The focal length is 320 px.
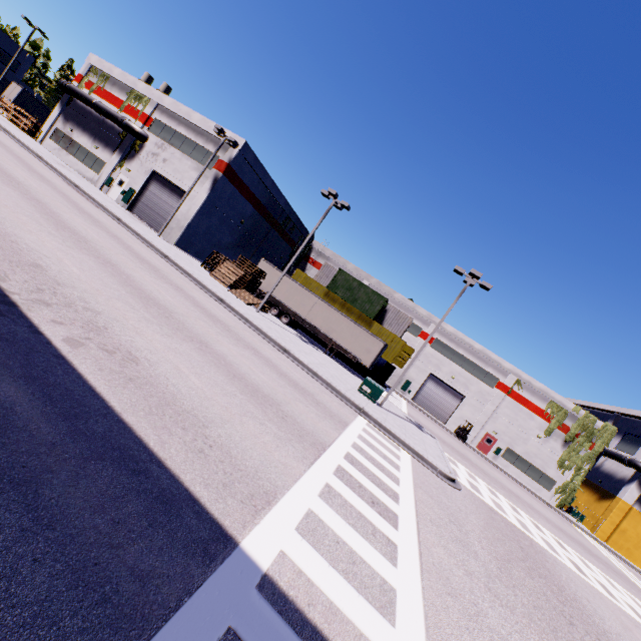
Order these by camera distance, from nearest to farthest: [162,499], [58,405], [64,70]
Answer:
[162,499] < [58,405] < [64,70]

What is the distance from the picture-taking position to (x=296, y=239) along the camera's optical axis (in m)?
44.9

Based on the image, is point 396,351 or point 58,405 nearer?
point 58,405

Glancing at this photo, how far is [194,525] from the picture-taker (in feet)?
12.9

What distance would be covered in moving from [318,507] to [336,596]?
1723 millimetres

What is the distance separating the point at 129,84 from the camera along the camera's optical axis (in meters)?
31.9

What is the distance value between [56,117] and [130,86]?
31.4 ft

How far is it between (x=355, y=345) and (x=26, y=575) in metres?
27.5

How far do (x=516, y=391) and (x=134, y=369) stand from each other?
143ft

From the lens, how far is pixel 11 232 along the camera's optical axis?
843cm

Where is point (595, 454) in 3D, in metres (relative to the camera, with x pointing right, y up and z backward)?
(30.93, -15.04, -36.06)

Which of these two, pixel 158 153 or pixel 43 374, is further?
pixel 158 153

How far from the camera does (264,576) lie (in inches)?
154

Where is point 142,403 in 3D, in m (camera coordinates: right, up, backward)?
(-3.03, -1.41, -5.46)

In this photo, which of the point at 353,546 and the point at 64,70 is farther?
the point at 64,70

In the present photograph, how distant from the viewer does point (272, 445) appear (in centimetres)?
709

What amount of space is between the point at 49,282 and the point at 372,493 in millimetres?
9156

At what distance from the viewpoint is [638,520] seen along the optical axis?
34.9m

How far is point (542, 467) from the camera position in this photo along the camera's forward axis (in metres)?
37.5

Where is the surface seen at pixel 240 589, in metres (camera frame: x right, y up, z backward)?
(-0.89, -2.99, -3.57)

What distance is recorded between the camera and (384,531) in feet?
22.3

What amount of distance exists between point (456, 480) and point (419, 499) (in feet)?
23.5

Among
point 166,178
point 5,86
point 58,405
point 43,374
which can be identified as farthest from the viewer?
point 5,86
